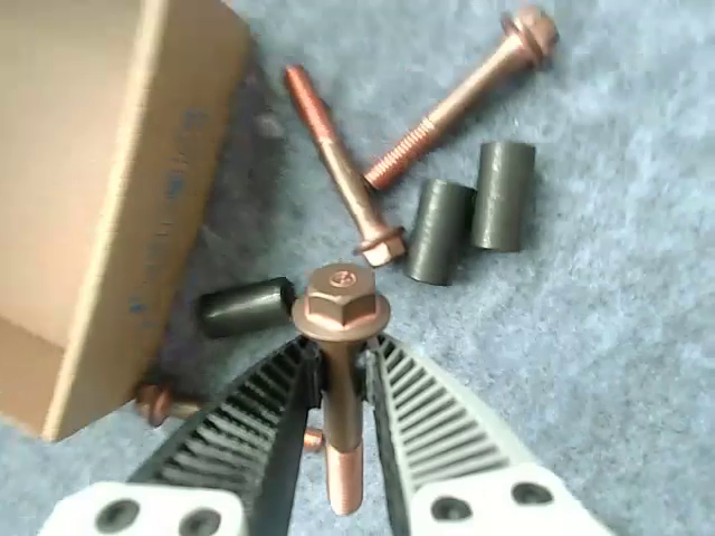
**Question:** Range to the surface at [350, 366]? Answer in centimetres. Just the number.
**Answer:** 12.2

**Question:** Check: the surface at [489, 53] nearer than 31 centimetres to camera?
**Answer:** yes

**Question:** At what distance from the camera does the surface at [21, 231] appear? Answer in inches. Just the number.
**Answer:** 8.2

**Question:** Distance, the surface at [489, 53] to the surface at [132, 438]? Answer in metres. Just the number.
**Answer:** 0.205

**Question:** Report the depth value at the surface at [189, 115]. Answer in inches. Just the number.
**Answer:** 6.2

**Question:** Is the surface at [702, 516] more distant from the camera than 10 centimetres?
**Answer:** yes

